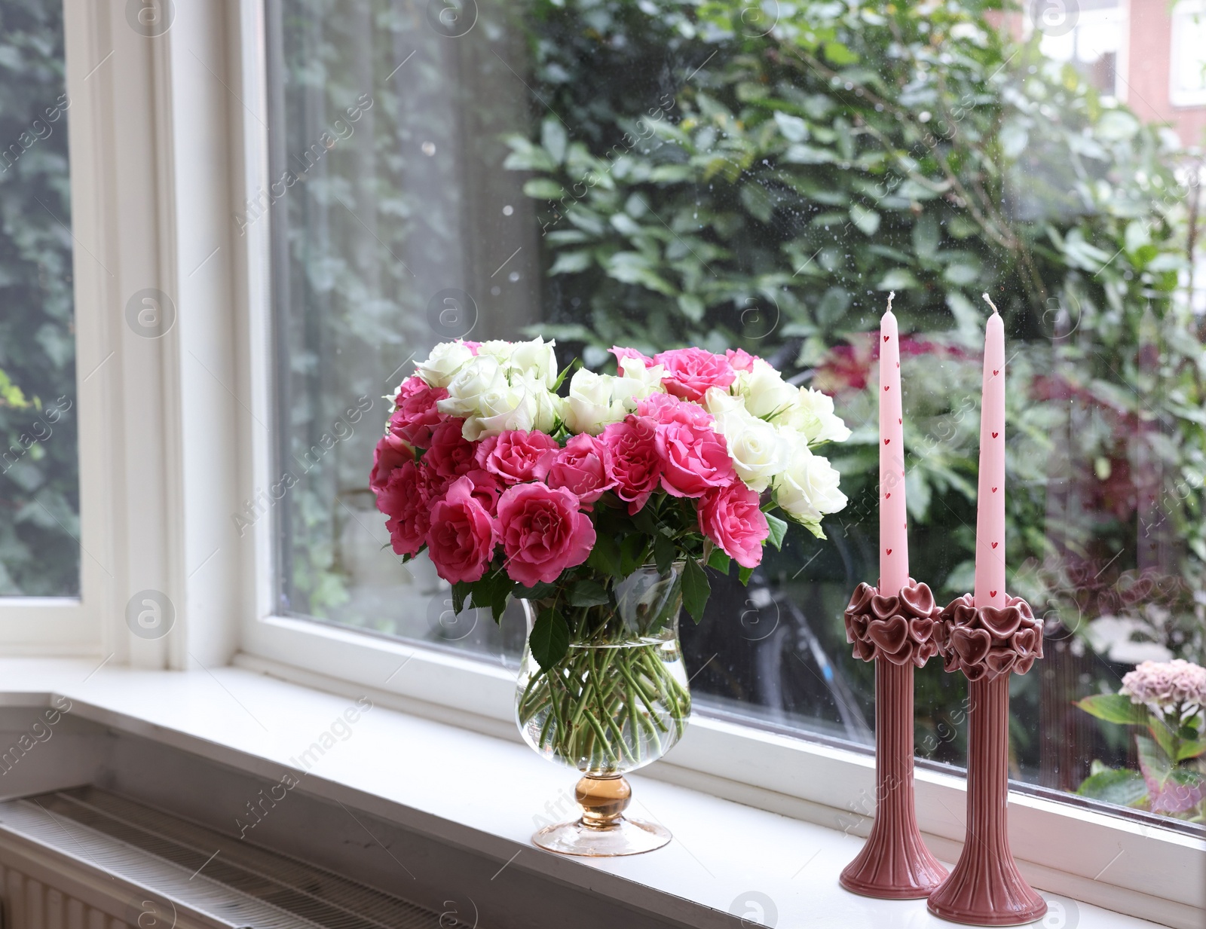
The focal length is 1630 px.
* **the vase foot base at (602, 838) length estimate:** 0.4 feet
* **the bouquet of roses at (597, 469) camera depth:** 3.9 feet
* **the glass vase at (609, 705)_width:** 0.5 feet
* **length estimate for the glass vase at (609, 705):** 0.7 feet
* **camera depth of the vase foot base at (602, 838):** 4.5 feet
* **max dimension of the ceramic candlestick holder at (894, 740):** 0.8 feet
